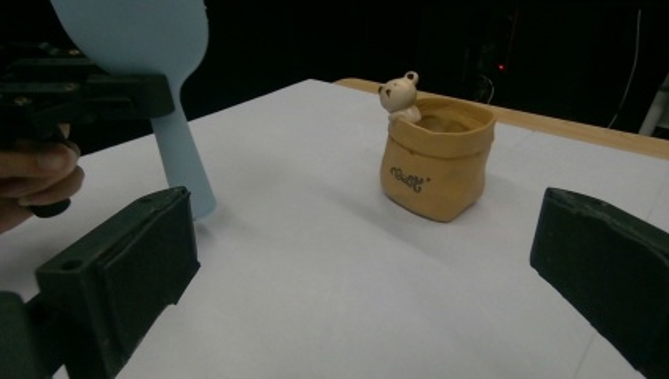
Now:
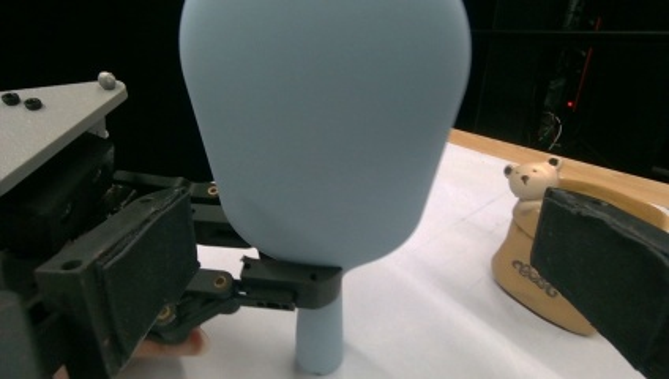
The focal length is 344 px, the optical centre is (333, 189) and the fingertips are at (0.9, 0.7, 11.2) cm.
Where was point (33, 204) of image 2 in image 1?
out of view
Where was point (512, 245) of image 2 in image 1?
[389, 155]
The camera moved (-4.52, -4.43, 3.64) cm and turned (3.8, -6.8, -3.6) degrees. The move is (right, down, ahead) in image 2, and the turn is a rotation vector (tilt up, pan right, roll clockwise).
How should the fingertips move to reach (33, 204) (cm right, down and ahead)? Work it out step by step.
Match in image 1: out of view, so can't triangulate
Estimated depth ≈ 11.3 cm
Right of the camera = (x − centre x) × depth ÷ focal length = (33 − 333) × 11.3 ÷ 344 = -9.9 cm
Down from the camera = (y − centre y) × depth ÷ focal length = (204 − 189) × 11.3 ÷ 344 = 0.5 cm
Offset = (right, down, depth) − fingertips = (-9.9, 0.5, 11.3) − (0.9, 0.7, 11.2) = (-10.8, -0.2, 0.1) cm
Between the fingers? no
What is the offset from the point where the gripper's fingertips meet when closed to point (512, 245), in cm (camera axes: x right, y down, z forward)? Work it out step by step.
Match in image 1: (389, 155)
Lens distortion: small
With the camera's turn undone = (389, 155) rotated by (-3.8, 6.8, 3.6) degrees = (433, 182)
Parallax in x = 433 − 512 = -79 px
Pixels from centre = 433 − 333 = 100 px
Depth = (focal length × move right − pixels from centre × move ahead) ÷ parallax = (344 × (-4.52) − 100 × 3.64) ÷ (-79) = (-1554.88 − 364) ÷ (-79) = -1918.88 ÷ (-79) = 24.3 cm
Right of the camera = (x − centre x) × depth ÷ focal length = (512 − 333) × 24.3 ÷ 344 = 12.6 cm
Down from the camera = (y − centre y) × depth ÷ focal length = (245 − 189) × 24.3 ÷ 344 = 4.0 cm
Offset = (right, down, depth) − fingertips = (12.6, 4.0, 24.3) − (0.9, 0.7, 11.2) = (11.7, 3.3, 13.1) cm
Between the fingers? no
